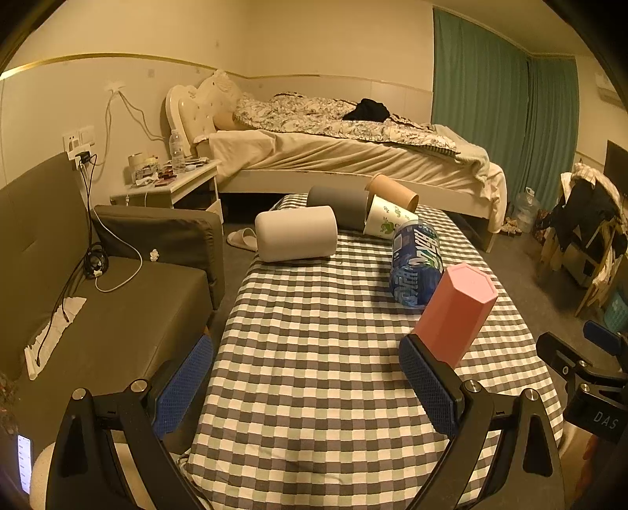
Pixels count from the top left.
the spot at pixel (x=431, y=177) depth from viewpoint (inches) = 45.4
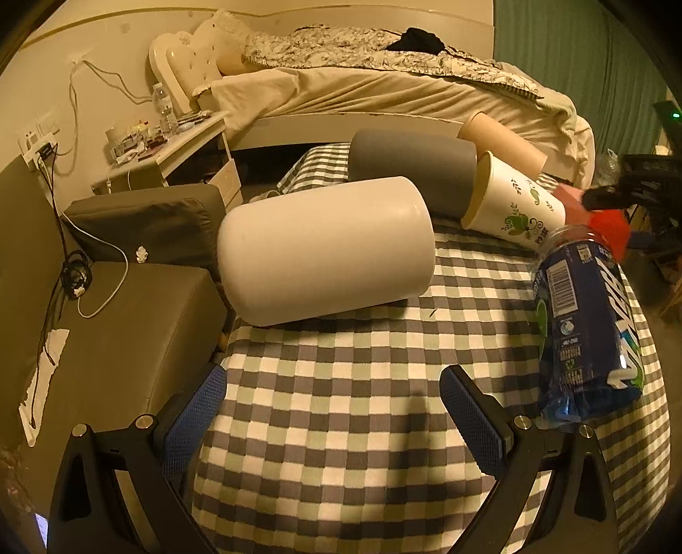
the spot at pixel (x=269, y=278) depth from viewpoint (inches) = 4.4
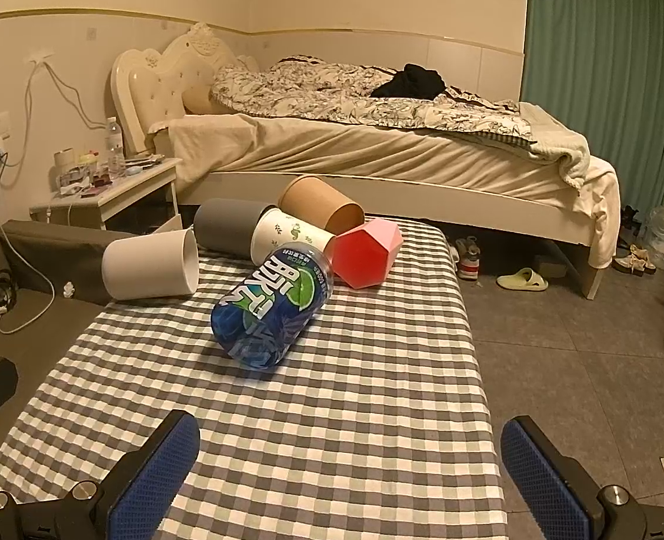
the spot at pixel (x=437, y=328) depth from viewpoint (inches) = 13.2
